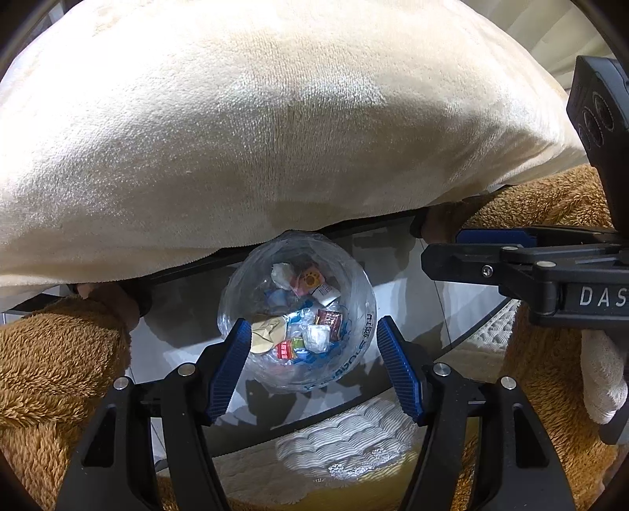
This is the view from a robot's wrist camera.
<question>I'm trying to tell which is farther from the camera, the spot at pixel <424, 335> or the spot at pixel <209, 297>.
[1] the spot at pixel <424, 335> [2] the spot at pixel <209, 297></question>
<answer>1</answer>
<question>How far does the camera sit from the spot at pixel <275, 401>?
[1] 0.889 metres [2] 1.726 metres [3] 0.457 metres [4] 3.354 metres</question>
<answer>3</answer>
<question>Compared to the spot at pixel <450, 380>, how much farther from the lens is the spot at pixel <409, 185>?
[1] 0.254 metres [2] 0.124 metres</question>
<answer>2</answer>
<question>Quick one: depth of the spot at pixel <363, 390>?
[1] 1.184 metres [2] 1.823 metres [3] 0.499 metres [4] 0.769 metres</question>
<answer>3</answer>
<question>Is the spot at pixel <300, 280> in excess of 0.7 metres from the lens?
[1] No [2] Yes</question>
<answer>1</answer>
